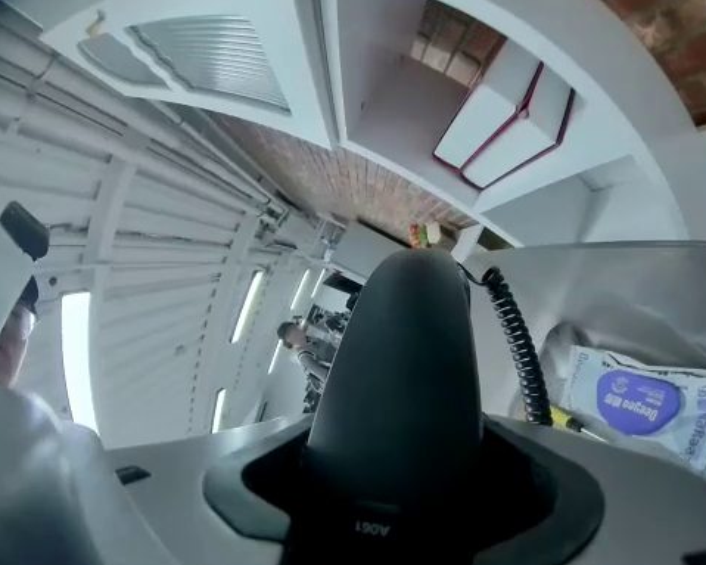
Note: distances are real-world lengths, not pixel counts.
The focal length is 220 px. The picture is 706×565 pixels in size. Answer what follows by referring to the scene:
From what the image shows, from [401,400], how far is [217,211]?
3013mm

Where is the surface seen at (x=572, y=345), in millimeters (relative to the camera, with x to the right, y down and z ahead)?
(325, 89, 227)

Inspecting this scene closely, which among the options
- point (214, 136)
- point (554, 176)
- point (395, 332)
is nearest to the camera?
point (395, 332)

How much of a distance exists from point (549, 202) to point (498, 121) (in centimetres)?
24.8

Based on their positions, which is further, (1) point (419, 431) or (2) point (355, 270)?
(2) point (355, 270)

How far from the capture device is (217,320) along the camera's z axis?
10.325ft

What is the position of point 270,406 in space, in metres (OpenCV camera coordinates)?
(-2.083, 2.902, 4.879)

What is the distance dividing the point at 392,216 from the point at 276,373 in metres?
4.58

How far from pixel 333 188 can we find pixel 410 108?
5.135 ft

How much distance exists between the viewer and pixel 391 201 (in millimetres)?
1433

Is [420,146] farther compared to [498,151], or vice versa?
[420,146]

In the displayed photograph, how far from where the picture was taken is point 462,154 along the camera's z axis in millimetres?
273

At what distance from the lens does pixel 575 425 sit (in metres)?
0.18

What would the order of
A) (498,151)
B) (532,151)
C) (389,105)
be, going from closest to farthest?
1. (532,151)
2. (498,151)
3. (389,105)

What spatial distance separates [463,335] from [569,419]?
0.32 meters

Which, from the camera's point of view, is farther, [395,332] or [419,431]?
[395,332]

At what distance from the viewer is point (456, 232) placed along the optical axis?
119.0cm

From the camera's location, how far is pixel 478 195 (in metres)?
0.33

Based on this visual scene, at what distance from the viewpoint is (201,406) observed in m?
3.18

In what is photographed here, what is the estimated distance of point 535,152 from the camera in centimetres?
18.2

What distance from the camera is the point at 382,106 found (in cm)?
32.7

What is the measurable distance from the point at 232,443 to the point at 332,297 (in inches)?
193.64

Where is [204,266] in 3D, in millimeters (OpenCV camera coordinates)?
(-1820, -225, 2583)
